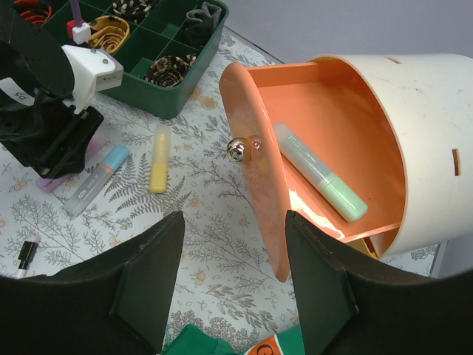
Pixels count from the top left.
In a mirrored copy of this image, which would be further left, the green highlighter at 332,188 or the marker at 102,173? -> the green highlighter
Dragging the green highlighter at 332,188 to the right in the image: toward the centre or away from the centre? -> away from the centre
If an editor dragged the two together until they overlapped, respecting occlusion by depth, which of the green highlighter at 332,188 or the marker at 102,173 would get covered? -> the marker
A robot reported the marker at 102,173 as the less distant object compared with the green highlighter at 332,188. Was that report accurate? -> no
